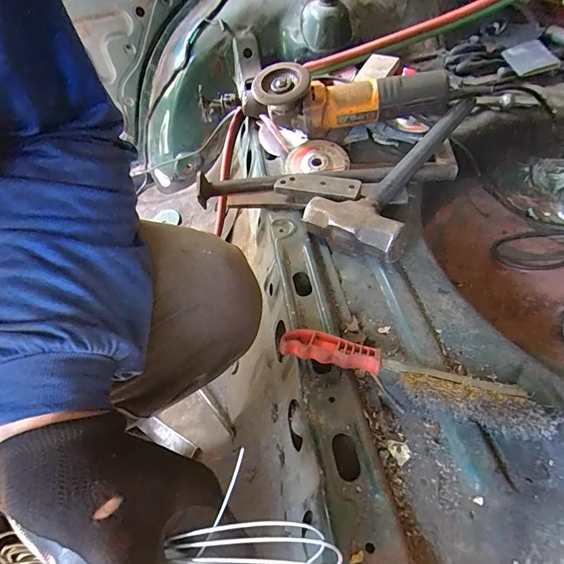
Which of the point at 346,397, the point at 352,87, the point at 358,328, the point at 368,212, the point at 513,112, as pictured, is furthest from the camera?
the point at 513,112

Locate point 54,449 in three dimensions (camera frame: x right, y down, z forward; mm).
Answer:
(-110, 81, 181)

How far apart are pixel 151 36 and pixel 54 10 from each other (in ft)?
2.69

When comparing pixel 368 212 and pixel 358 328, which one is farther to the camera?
pixel 368 212

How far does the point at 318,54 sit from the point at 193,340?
0.69 metres

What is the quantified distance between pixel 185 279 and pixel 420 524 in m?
0.26

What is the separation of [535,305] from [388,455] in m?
0.40

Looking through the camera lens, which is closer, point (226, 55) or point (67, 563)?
point (67, 563)

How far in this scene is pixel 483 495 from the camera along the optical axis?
288 millimetres

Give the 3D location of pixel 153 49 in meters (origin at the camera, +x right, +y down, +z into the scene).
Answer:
(-0.312, -0.565, 0.923)

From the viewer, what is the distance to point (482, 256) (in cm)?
63.0

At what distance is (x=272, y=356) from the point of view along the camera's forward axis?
0.47 m

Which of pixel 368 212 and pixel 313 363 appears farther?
pixel 368 212

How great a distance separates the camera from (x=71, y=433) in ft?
0.62

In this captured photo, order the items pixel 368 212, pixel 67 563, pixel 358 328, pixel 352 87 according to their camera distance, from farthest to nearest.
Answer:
pixel 352 87, pixel 368 212, pixel 358 328, pixel 67 563

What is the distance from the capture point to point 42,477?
0.572 feet

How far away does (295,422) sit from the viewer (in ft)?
1.30

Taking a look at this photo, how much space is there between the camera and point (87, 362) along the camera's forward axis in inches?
8.53

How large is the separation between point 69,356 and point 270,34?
2.858 feet

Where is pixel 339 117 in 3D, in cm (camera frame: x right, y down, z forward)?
(8.8, -25.2, 58.3)

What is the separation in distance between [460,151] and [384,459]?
22.78 inches

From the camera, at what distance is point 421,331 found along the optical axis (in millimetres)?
386

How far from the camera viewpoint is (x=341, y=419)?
1.085ft
